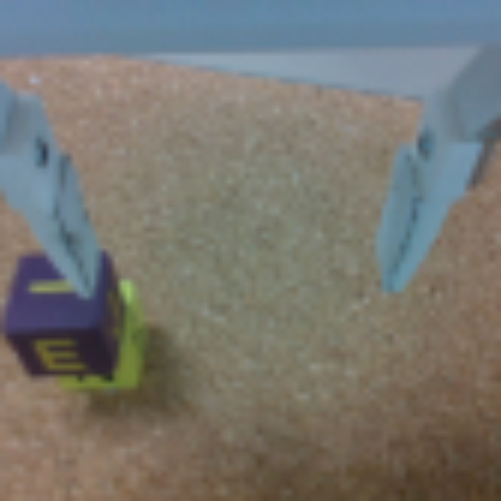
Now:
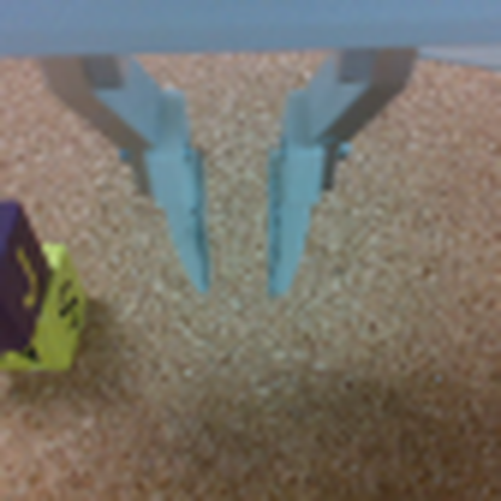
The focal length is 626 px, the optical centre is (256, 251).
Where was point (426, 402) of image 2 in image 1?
[440, 401]
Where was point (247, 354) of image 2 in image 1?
[287, 368]
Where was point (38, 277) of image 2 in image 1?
[119, 312]
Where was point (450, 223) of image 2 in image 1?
[450, 247]
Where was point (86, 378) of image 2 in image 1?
[153, 394]
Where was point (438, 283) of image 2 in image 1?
[444, 299]
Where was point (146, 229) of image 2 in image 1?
[189, 263]
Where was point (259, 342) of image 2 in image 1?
[297, 357]
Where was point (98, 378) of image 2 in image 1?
[163, 394]
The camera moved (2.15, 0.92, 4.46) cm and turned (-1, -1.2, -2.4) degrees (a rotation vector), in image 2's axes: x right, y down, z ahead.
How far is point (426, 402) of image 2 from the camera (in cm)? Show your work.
In image 1: (440, 401)
Lens distortion: small
Without the rotation = (440, 401) rotated by (1, 1.2, 2.4) degrees = (447, 398)
Shift in x = 447 - 426 = 21 px
Pixels from centre = 447 - 256 = 191 px
Depth = (focal length * move right - pixels from centre * move ahead) / shift = (626 * 2.15 - 191 * 4.46) / 21 = (1345.9 - 851.86) / 21 = 494.04 / 21 = 23.5 cm
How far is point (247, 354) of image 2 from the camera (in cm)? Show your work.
In image 1: (287, 368)
Lens distortion: small
Without the rotation = (287, 368) rotated by (1, 1.2, 2.4) degrees = (295, 358)
Shift in x = 295 - 247 = 48 px
Pixels from centre = 295 - 256 = 39 px
Depth = (focal length * move right - pixels from centre * move ahead) / shift = (626 * 2.15 - 39 * 4.46) / 48 = (1345.9 - 173.94) / 48 = 1171.96 / 48 = 24.4 cm
